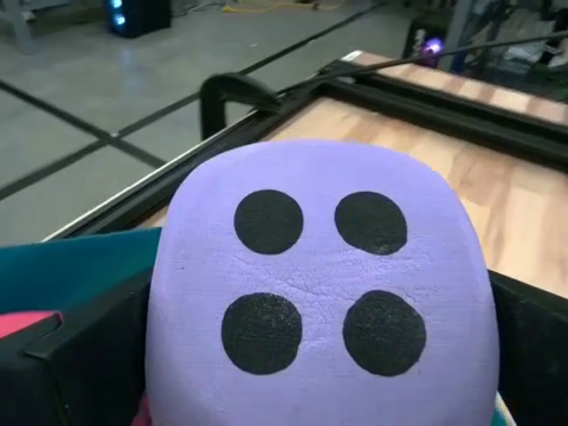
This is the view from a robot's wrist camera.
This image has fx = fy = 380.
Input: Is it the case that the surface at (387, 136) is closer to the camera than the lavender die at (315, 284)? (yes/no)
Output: no
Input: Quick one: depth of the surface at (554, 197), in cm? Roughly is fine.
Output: 36 centimeters
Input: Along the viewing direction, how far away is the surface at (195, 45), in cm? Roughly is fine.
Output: 310 centimeters
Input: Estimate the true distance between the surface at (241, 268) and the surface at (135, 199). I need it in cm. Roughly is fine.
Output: 24 centimeters
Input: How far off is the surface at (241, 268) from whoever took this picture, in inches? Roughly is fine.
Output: 3 inches
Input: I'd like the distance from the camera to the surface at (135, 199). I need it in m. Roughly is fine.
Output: 0.30 meters
